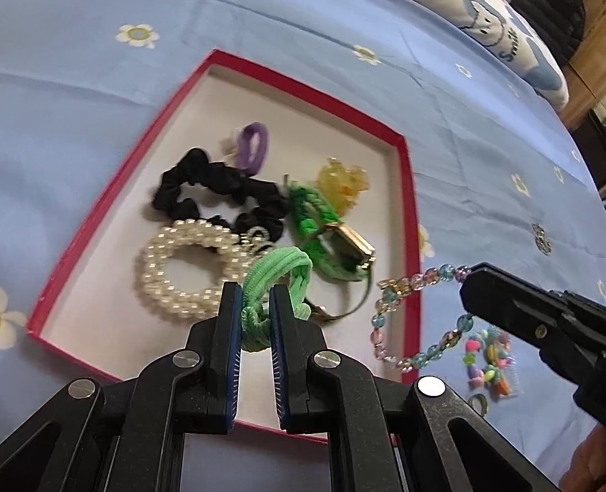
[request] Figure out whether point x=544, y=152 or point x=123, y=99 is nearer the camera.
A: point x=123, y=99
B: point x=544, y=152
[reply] A
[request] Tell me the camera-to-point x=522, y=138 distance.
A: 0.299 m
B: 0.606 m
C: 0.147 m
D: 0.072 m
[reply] B
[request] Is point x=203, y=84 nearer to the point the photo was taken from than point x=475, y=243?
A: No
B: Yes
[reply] B
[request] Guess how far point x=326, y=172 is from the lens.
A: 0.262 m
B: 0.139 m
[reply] A
